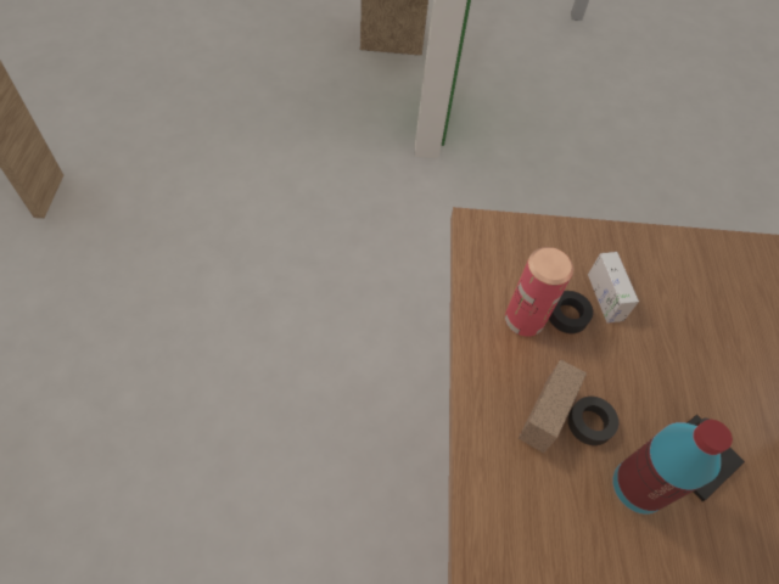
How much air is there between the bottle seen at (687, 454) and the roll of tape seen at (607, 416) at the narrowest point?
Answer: 3 cm
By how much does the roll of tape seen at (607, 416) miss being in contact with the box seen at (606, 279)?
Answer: 12 cm
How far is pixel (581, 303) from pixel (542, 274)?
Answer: 15 cm
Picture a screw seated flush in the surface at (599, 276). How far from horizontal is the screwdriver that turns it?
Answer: 0 degrees
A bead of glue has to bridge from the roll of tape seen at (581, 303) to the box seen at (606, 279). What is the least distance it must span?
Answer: 2 cm
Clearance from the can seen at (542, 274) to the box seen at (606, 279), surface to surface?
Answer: 9 cm
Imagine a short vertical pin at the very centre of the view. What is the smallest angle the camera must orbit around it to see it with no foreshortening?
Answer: 58 degrees
